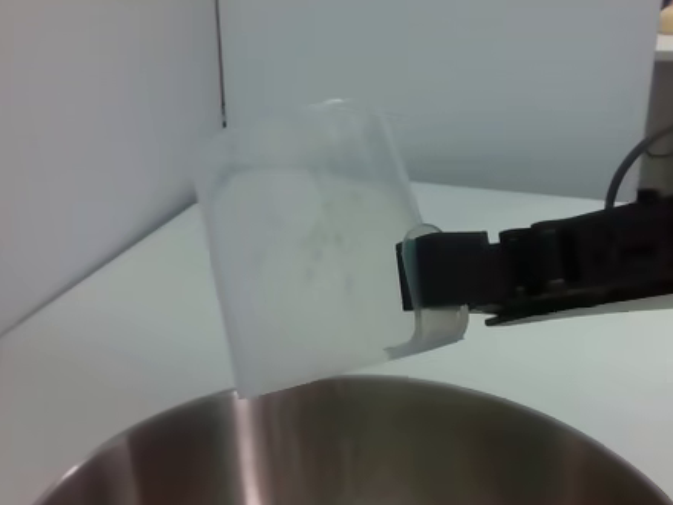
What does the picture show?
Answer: A black robotic gripper holds a translucent plastic cup tilted above a shiny metal container, with pale walls behind.
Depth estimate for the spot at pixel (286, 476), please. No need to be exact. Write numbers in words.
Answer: Fifteen inches
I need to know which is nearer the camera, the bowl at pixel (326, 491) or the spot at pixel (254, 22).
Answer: The bowl at pixel (326, 491)
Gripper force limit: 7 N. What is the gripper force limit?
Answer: The gripper force limit is 7 N.
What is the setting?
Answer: It is a plain white surface enclosed by pale walls or panels.
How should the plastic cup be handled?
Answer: Grip gently and keep it steady.
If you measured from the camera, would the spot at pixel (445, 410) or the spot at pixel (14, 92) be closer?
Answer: The spot at pixel (445, 410)
